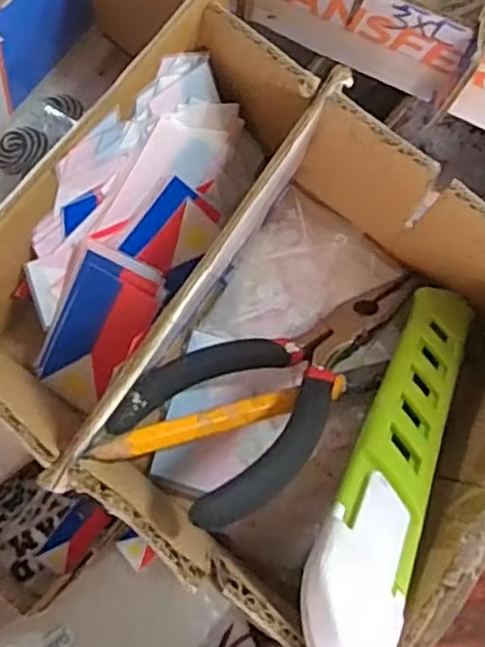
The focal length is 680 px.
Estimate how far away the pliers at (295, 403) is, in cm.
24.7
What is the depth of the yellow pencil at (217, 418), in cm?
23.6
